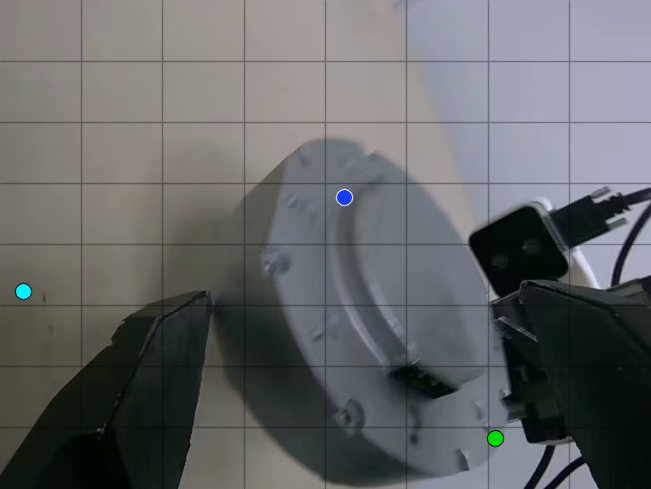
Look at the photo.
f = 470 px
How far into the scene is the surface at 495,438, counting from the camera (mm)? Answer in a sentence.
That's 109 mm.
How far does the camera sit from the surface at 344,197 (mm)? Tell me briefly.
Around 106 mm.
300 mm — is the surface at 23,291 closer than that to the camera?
yes
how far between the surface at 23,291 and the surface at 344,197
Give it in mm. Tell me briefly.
Somewhere around 80 mm.
